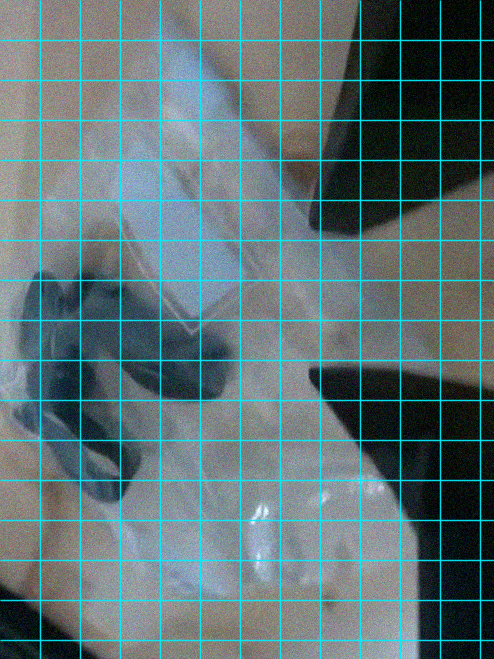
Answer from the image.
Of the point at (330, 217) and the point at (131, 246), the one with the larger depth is the point at (131, 246).
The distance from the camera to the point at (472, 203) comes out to 96 millimeters.
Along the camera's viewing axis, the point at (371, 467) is 142 millimeters out.
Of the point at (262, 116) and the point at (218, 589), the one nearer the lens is the point at (262, 116).
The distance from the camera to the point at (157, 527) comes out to 211 millimeters.
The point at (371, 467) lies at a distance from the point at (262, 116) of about 108 millimeters.
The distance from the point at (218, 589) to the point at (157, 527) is 46 millimeters.
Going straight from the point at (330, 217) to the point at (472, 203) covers 31 millimeters.
